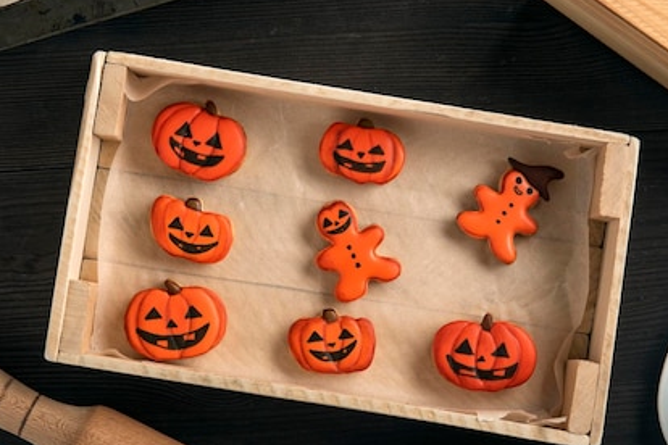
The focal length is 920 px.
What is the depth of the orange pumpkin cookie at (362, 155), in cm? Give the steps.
Edges: (318, 152), (405, 152)
Real size ≈ 6.7 cm
Size in pixels = 405 − 318 = 87 px
Depth = focal length × real size ÷ size in pixels = 920 × 6.7 ÷ 87 = 70.9 cm
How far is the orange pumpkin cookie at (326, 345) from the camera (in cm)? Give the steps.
Edges: (287, 341), (376, 341)
Real size ≈ 6.7 cm
Size in pixels = 376 − 287 = 89 px
Depth = focal length × real size ÷ size in pixels = 920 × 6.7 ÷ 89 = 69.3 cm
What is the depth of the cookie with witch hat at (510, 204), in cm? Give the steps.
Edges: (561, 170), (495, 258)
Real size ≈ 8.5 cm
Size in pixels = √((561 − 495)² + (258 − 170)²) = 110 px
Depth = focal length × real size ÷ size in pixels = 920 × 8.5 ÷ 110 = 71.1 cm
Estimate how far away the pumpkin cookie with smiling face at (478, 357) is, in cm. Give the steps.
Edges: (432, 354), (537, 354)
Real size ≈ 8.0 cm
Size in pixels = 537 − 432 = 105 px
Depth = focal length × real size ÷ size in pixels = 920 × 8.0 ÷ 105 = 70.1 cm
